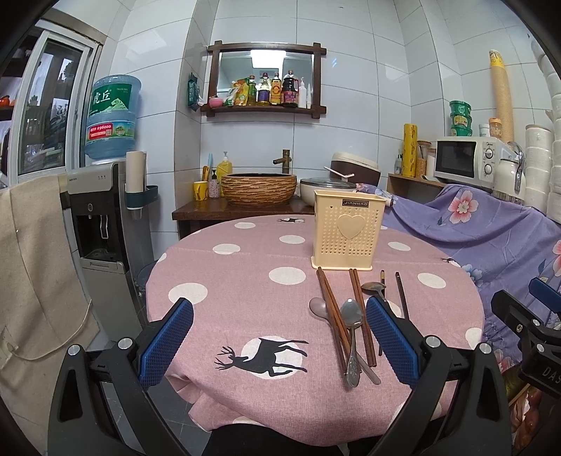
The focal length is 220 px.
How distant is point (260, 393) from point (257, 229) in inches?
20.93

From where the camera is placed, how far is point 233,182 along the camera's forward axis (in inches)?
36.51

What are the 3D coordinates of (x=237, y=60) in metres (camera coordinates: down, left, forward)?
(-1.159, 0.280, 1.055)

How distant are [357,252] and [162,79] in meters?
1.127

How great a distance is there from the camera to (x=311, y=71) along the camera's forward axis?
1111 mm

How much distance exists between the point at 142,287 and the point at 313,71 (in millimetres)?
1539

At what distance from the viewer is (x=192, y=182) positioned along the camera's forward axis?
115.0 cm

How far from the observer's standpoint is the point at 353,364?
19.1 cm

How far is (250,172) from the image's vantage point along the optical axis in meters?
1.305

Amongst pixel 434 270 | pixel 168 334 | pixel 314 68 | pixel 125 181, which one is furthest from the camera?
pixel 314 68

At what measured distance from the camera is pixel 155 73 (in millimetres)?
705

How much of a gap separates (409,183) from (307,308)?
1435mm

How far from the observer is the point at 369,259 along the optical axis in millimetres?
426

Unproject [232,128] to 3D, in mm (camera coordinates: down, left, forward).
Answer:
(-674, 297, 1204)

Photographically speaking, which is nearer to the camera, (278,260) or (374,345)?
(374,345)

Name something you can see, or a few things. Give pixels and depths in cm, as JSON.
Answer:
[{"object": "pale pink spoon", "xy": [317, 307], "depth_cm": 30.9}]

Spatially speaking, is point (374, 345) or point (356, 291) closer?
point (374, 345)

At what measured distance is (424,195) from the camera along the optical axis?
116.0 centimetres
